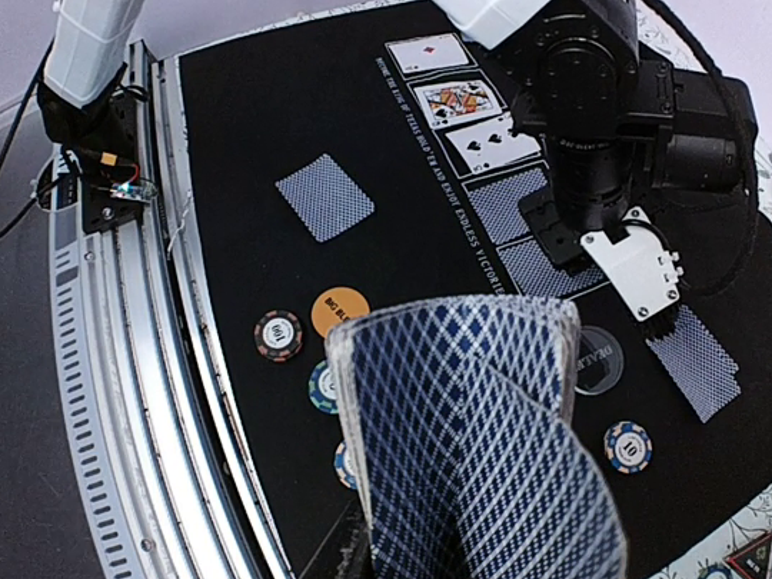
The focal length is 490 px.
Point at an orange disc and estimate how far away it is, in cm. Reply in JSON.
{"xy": [340, 303], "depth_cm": 39.7}
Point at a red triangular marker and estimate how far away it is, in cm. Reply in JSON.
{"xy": [754, 561], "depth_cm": 32.7}
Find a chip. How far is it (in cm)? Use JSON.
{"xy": [629, 446], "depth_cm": 35.7}
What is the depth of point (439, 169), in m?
0.475
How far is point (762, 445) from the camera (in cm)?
38.0
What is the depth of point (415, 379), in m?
0.069
